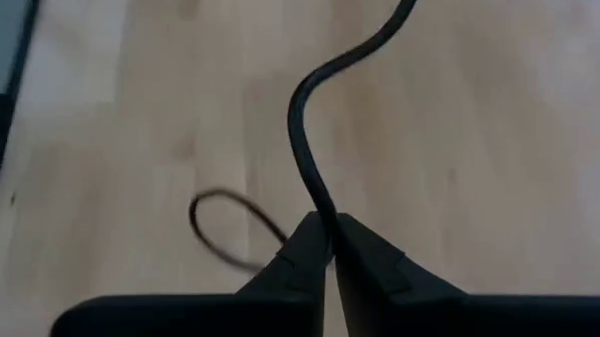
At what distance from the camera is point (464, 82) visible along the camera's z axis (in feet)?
0.772

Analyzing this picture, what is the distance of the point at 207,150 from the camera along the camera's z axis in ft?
0.857

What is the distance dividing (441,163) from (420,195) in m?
0.027

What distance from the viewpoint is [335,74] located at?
260 millimetres

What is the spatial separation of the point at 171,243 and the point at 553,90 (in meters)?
0.289

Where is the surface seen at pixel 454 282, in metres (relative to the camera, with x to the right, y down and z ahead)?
(0.092, 0.068, 0.194)

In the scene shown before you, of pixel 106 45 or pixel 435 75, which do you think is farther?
pixel 106 45

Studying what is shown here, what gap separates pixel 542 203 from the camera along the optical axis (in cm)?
19.8

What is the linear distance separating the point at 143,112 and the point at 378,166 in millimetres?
208

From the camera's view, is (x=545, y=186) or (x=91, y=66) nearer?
(x=545, y=186)

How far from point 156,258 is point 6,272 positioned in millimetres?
136

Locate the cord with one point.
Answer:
[307,162]

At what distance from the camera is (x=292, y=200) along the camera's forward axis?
0.233 metres

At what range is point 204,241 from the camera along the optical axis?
235 millimetres

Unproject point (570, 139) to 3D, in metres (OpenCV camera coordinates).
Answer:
(0.173, -0.019, 0.208)

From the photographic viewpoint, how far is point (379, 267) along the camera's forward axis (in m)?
0.068

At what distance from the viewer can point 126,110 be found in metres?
0.294
